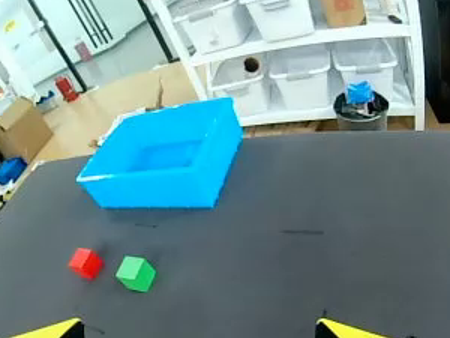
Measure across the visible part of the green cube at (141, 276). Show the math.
Actual span ≈ 4.2 cm
Edges: (121, 266), (153, 282)
Apparent span = √((153 − 121)² + (282 − 266)²) = 36 px
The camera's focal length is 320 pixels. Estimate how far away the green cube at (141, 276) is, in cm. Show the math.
Depth = focal length × actual span ÷ apparent span = 320 × 4.2 ÷ 36 = 37.3 cm
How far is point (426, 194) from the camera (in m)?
0.299
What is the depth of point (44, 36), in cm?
339.2
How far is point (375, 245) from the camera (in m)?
0.289
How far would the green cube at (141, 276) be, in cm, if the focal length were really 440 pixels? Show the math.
Depth = focal length × actual span ÷ apparent span = 440 × 4.2 ÷ 36 = 51.3 cm
